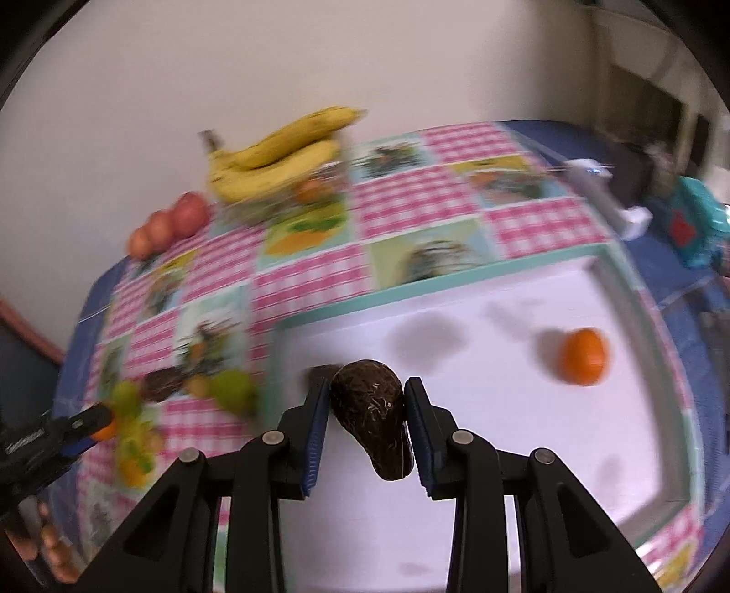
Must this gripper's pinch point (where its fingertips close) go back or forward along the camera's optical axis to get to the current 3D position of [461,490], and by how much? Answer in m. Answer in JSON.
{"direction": "back", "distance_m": 0.070}

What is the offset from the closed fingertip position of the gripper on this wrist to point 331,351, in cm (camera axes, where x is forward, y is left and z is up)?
(9.2, 2.7, 0.6)

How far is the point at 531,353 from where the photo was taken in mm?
176

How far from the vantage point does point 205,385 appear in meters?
0.224

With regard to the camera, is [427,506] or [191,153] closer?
[427,506]

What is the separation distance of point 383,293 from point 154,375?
252mm

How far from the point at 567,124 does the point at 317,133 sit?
471 mm

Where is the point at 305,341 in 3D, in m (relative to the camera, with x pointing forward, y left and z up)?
(0.233, 0.049, -0.024)

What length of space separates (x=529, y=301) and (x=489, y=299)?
34 millimetres

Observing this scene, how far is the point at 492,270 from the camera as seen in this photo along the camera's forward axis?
193mm

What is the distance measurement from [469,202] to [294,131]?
22.5 centimetres

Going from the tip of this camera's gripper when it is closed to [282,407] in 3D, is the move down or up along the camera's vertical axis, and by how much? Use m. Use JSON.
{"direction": "down", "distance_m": 0.034}

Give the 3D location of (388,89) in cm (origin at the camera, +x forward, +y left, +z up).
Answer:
(32.9, -3.9, 34.6)

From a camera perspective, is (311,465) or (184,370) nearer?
(311,465)

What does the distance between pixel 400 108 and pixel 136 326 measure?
0.541m

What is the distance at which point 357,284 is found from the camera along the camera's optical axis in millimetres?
247

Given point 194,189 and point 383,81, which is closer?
point 383,81

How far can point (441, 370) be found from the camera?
0.190m

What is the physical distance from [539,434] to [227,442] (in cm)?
24.6

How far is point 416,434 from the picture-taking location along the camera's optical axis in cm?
8.4

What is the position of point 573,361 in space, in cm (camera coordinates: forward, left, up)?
(14.1, -13.5, -3.1)

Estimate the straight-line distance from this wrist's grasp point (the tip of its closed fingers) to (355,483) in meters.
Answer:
0.086

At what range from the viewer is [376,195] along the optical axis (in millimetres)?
310

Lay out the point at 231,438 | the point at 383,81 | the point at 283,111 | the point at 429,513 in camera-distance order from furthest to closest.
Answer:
the point at 283,111
the point at 383,81
the point at 231,438
the point at 429,513

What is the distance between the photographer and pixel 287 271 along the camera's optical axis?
10.93 inches

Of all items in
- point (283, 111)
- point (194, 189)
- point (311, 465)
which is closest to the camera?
point (311, 465)

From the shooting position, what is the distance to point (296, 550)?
0.470ft
